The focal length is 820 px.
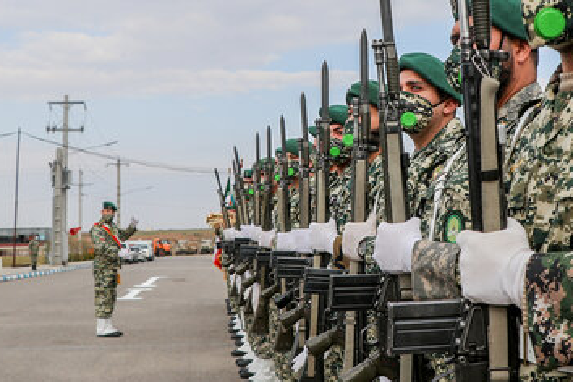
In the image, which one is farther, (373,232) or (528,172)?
(373,232)

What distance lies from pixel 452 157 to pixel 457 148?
7.5 inches

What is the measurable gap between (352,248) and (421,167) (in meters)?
0.70

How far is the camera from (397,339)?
226cm

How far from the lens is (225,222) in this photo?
52.1 feet

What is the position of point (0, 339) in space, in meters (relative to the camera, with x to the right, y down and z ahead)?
(-4.07, 2.11, 12.29)

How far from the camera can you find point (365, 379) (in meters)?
3.37

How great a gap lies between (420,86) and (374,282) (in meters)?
0.97

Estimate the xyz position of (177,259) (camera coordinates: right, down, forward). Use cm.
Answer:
(-695, 438, 5367)

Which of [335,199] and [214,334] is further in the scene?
[214,334]

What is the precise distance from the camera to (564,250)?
185cm

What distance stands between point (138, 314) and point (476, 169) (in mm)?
14681

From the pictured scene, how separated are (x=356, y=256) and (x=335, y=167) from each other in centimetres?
277

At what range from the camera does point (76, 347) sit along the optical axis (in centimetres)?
1149

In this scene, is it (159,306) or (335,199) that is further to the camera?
(159,306)

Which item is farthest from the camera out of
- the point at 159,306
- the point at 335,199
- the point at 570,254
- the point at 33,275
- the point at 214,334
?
the point at 33,275

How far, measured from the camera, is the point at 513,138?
2.29 metres

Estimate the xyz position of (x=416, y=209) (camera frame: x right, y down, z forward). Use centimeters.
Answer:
(55, 8, 343)

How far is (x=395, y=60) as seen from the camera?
3.45 meters

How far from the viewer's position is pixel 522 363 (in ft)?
6.37

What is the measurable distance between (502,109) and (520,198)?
1.08m

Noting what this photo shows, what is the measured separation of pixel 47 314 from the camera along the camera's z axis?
52.7ft

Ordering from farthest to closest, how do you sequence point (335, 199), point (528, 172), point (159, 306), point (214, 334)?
point (159, 306), point (214, 334), point (335, 199), point (528, 172)
